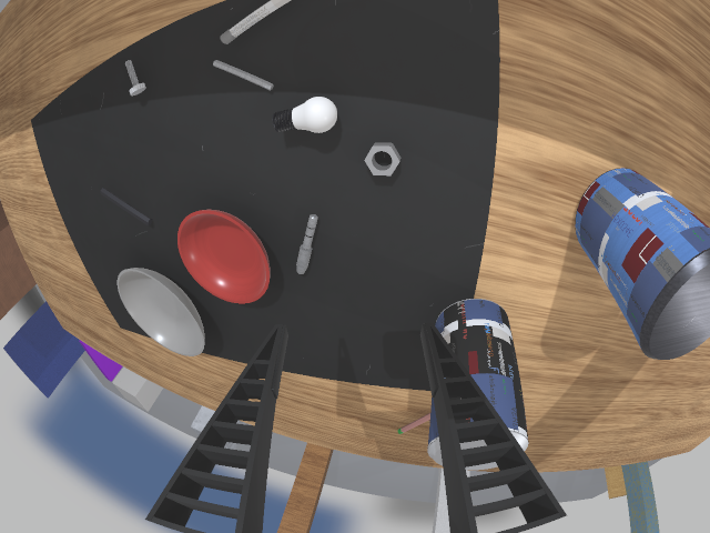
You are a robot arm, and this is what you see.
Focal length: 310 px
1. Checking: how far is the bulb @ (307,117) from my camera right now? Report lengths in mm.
163
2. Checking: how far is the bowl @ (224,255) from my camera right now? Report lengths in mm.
265
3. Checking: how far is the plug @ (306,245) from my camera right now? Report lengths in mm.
234
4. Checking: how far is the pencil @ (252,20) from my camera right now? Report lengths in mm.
143
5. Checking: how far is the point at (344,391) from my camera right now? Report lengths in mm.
360
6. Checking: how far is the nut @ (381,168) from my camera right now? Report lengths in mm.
190
